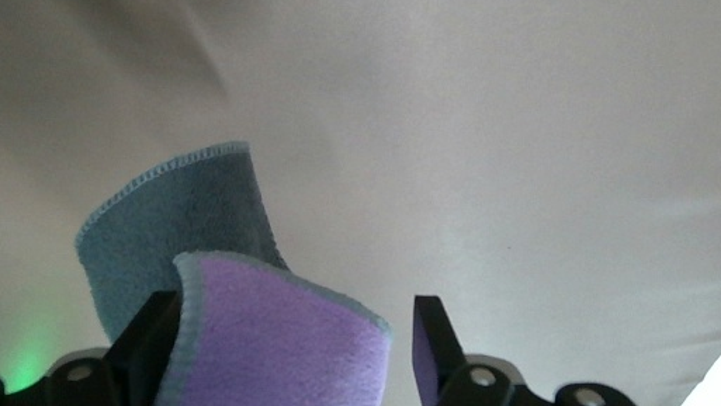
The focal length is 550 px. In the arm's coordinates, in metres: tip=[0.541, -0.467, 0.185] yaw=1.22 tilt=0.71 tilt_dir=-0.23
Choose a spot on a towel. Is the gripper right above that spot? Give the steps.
Towel: pixel (274, 377)
Where the gripper would land: (270, 5)
Gap right in the picture ~ -0.005 m
Gap up in the picture ~ 0.019 m (as if seen from straight overhead; perspective puts the point's pixel below the landing spot)
Picture right, in the arm's axes = (cos(yaw), sin(yaw)) = (cos(1.22), sin(1.22)) = (0.344, 0.939)
Picture up, in the arm's axes = (-sin(yaw), cos(yaw)) = (-0.939, 0.344)
Move = gap right * picture right + gap up * picture up = -0.005 * (0.344, 0.939) + 0.019 * (-0.939, 0.344) = (-0.020, 0.002) m
Target = tip + move = (0.541, -0.467) + (-0.020, 0.002) = (0.521, -0.465) m
Length of the move = sqrt((-0.020)**2 + 0.002**2) = 0.02010 m
Lined up (within 0.02 m)? 0.02010 >= 0.02, so no
